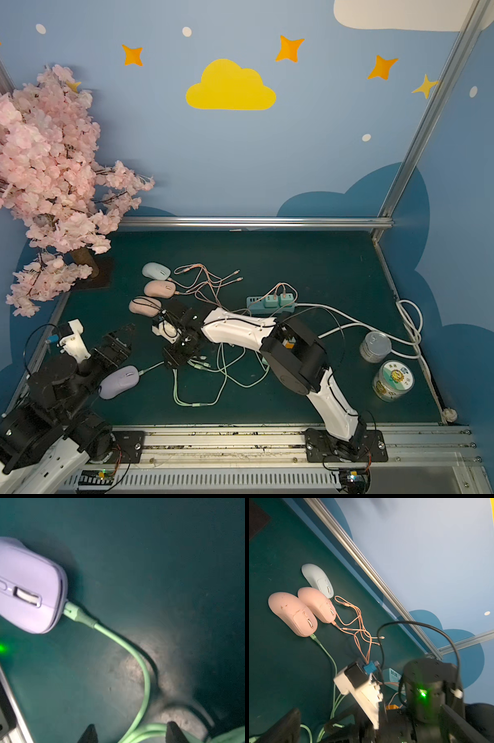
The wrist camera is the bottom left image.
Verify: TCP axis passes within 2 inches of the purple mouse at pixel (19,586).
No
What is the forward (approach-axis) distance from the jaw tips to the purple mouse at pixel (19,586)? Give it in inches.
2.6 inches
